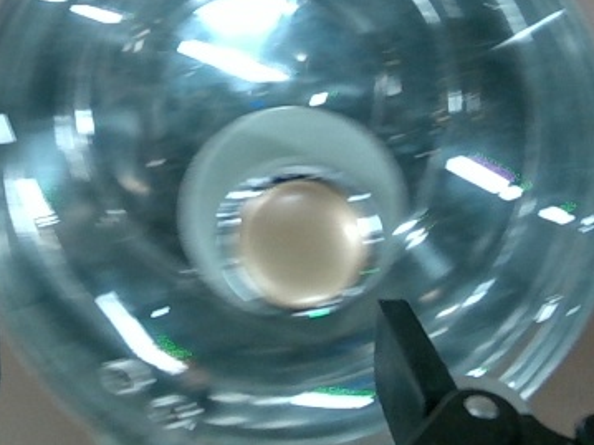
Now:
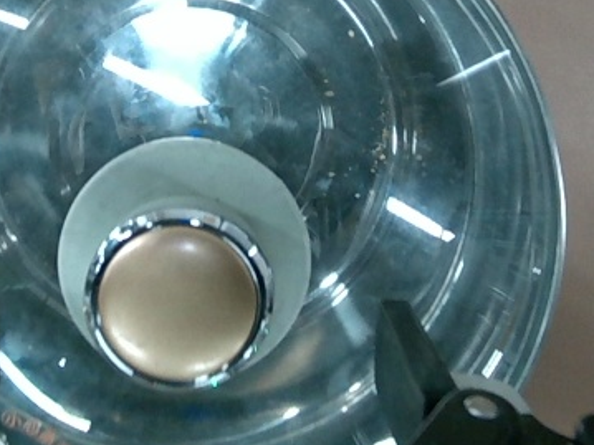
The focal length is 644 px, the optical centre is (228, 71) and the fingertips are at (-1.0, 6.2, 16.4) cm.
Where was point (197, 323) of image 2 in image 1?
[316, 260]
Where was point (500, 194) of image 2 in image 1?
[560, 149]
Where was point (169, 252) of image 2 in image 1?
[291, 202]
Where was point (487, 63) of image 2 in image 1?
[541, 25]
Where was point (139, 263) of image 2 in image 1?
[267, 212]
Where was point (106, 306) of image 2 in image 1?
[239, 249]
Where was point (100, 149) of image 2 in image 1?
[189, 123]
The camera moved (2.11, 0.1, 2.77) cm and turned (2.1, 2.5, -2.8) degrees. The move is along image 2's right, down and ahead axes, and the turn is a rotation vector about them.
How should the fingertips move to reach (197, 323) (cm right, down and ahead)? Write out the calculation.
Same point in image 1: (316, 260)
Lens distortion: small
Corrected for the turn = (316, 260) rotated by (-2.1, -2.5, 2.8) degrees = (278, 288)
Parallax in x = 278 - 197 = 81 px
Pixels from centre = 278 - 228 = 50 px
Depth = (focal length · move right - pixels from centre · move ahead) / parallax = (644 · 2.11 - 50 · 2.77) / 81 = (1358.84 - 138.5) / 81 = 1220.34 / 81 = 15.1 cm
Right of the camera = (x - centre x) · depth / focal length = (197 - 228) · 15.1 / 644 = -0.7 cm
Down from the camera = (y - centre y) · depth / focal length = (323 - 71) · 15.1 / 644 = 5.9 cm
Offset = (right, down, depth) - fingertips = (-0.7, 5.9, 15.1) - (-1.0, 6.2, 16.4) = (0.3, -0.3, -1.3) cm
Would closing now pinch that exact spot? yes
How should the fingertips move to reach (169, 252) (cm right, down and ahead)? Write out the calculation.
Same point in image 1: (291, 202)
Lens distortion: small
Corrected for the turn = (291, 202) rotated by (-2.1, -2.5, 2.8) degrees = (256, 229)
Parallax in x = 256 - 169 = 87 px
Pixels from centre = 256 - 228 = 28 px
Depth = (focal length · move right - pixels from centre · move ahead) / parallax = (644 · 2.11 - 28 · 2.77) / 87 = (1358.84 - 77.56) / 87 = 1281.28 / 87 = 14.7 cm
Right of the camera = (x - centre x) · depth / focal length = (169 - 228) · 14.7 / 644 = -1.3 cm
Down from the camera = (y - centre y) · depth / focal length = (252 - 71) · 14.7 / 644 = 4.1 cm
Offset = (right, down, depth) - fingertips = (-1.3, 4.1, 14.7) - (-1.0, 6.2, 16.4) = (-0.3, -2.1, -1.7) cm
Would closing now pinch that exact spot? no
